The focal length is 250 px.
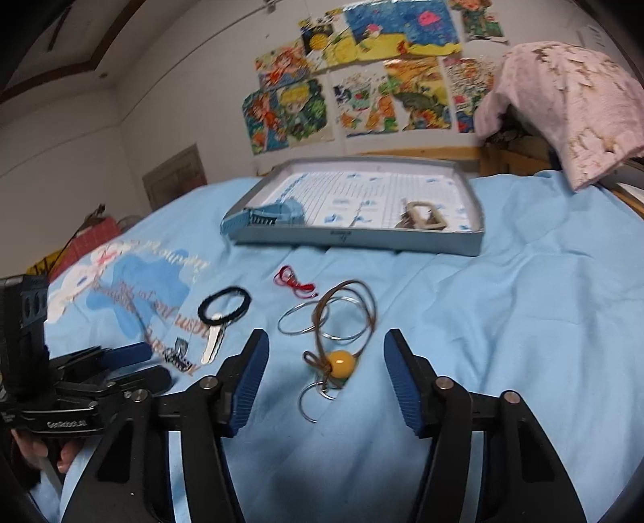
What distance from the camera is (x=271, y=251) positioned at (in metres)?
0.33

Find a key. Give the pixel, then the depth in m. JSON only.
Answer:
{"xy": [213, 342], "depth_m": 0.197}

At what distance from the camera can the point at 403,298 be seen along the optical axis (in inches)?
7.69

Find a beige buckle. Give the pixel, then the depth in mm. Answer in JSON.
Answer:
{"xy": [423, 215], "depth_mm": 275}

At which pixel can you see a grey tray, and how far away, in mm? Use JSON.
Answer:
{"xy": [362, 241], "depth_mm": 280}

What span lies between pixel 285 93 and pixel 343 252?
1.20 metres

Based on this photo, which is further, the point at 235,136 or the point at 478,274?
the point at 235,136

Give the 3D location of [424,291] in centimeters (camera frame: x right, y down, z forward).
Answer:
(8.3, 1.7, 19.4)

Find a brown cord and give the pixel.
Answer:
[368, 318]

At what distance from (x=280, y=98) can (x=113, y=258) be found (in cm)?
116.3

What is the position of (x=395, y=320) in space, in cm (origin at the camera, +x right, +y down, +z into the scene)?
(5.2, 3.7, 17.7)

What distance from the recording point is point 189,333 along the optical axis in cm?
21.8

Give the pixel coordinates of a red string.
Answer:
(294, 280)

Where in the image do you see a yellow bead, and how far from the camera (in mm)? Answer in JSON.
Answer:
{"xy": [342, 364], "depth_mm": 140}

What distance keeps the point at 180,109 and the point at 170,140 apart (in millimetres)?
279

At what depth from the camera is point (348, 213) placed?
35.1 cm

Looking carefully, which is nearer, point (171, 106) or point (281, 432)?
point (281, 432)

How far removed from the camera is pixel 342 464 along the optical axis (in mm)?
94

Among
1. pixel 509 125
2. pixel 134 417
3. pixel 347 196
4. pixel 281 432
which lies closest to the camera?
pixel 134 417

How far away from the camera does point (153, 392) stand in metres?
0.13

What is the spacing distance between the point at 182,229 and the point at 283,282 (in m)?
0.25

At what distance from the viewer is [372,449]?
100 millimetres

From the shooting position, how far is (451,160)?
3.026ft
